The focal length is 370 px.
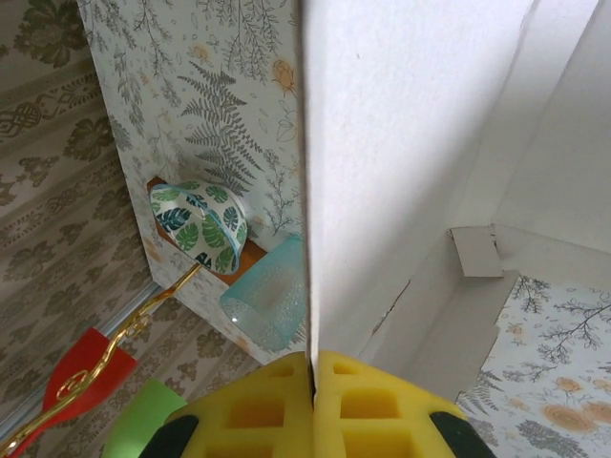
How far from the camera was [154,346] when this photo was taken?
0.841m

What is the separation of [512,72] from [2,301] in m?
0.642

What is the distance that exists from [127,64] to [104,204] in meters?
0.281

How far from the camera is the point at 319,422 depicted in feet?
0.201

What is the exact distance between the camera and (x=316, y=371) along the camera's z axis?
78 mm

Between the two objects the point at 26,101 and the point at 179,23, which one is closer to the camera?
the point at 179,23

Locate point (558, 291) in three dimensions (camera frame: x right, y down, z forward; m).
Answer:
(0.174, 0.044, 0.257)

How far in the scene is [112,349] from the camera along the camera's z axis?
407 millimetres

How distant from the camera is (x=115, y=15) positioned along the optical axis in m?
0.323

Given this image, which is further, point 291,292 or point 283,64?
point 291,292

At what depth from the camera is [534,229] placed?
226mm

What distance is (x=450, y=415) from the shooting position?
6.2 cm

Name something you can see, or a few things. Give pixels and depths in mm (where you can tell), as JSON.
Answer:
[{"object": "thin upright wall", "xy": [401, 143]}, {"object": "teal cup", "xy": [272, 291], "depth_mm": 336}, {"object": "leaf-patterned bowl", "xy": [200, 224], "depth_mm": 448}]

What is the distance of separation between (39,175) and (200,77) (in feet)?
0.878

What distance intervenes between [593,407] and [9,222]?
2.085 feet

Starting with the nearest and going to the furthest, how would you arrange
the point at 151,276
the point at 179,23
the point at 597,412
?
the point at 179,23 → the point at 597,412 → the point at 151,276

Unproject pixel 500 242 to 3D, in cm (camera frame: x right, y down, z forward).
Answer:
(12.4, 0.9, 23.8)

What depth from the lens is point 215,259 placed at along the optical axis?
43.6cm
